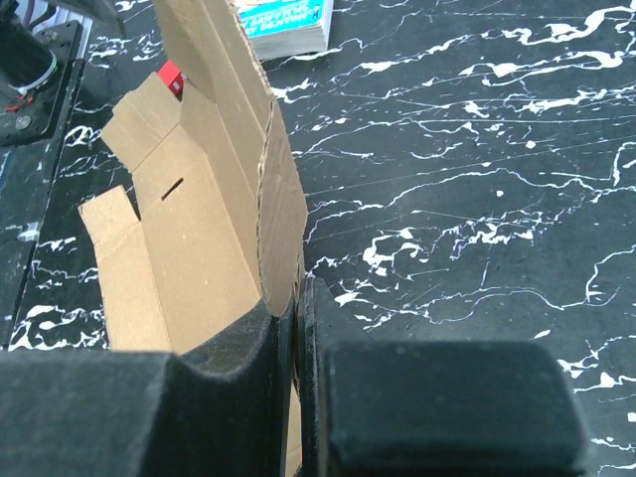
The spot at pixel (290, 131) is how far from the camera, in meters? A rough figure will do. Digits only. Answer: 0.35
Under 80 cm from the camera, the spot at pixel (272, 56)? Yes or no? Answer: Yes.
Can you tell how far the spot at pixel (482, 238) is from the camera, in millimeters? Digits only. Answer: 272
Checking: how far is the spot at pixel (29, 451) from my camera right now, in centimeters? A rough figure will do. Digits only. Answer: 3
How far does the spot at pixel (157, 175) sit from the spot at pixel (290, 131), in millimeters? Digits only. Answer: 124
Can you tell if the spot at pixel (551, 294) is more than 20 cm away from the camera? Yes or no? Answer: Yes.
